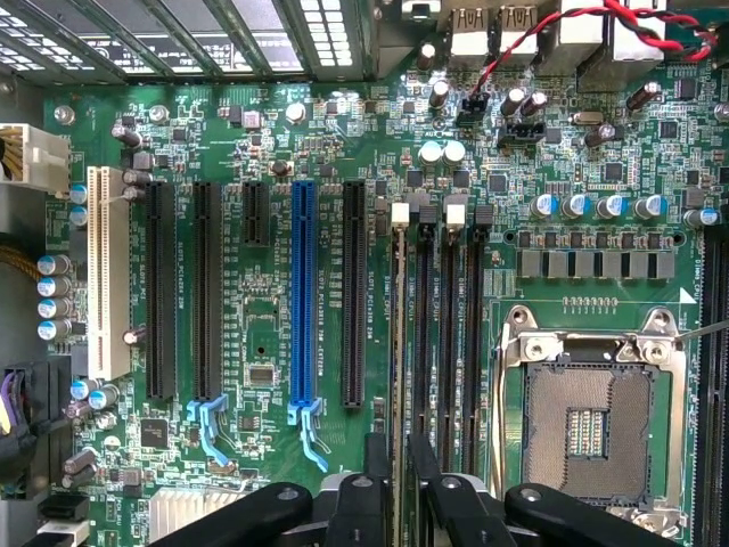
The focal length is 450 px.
Prompt: Calculate the distance from the ram at pixel (399, 343) to the open CPU socket at pixel (592, 423). Reply in plain English.
Response: Around 8.7 cm.

Prompt: Calculate the distance from the point at (293, 331) to the point at (257, 144). Reply in plain English.
Response: Around 8.0 cm.

Prompt: Calculate the distance from the point at (360, 17) to the point at (696, 512). Reply in plain English.
Response: Around 22.9 cm.

Prompt: Calculate the distance from the point at (41, 98) to the point at (43, 374). Reply in plain English.
Response: Around 11.9 cm.

Prompt: Depth to the point at (279, 54), please. Reply in plain English.
Response: I'd estimate 17.8 cm.

Prompt: Check if the point at (360, 17) is closer to camera than the open CPU socket at pixel (592, 423). Answer yes or no.
Response: Yes

